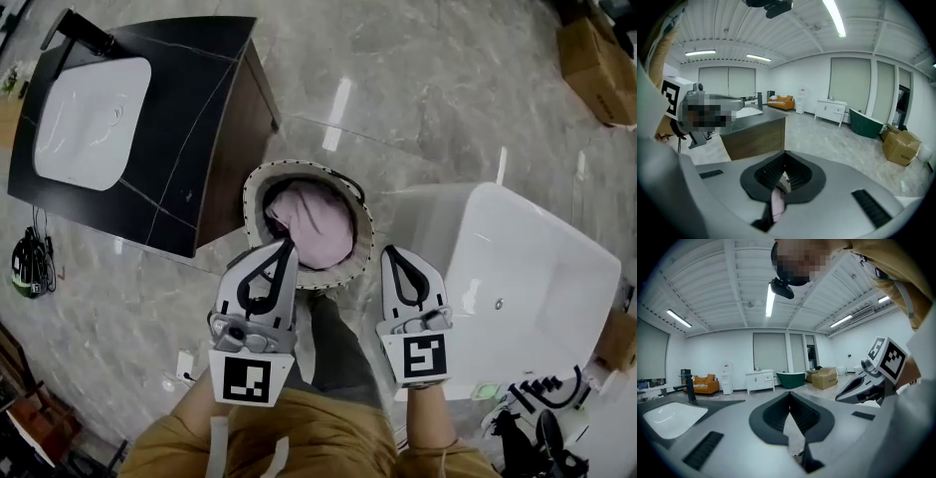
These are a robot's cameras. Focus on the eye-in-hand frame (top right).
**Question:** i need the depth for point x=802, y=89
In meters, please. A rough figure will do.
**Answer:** 2.97 meters

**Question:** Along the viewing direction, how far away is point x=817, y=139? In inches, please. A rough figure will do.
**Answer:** 57 inches

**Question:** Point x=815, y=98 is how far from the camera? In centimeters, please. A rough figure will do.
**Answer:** 291 centimeters

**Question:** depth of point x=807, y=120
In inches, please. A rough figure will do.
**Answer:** 99 inches

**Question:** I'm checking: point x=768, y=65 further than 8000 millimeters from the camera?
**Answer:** No

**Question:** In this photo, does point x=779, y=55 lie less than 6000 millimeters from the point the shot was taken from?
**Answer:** Yes

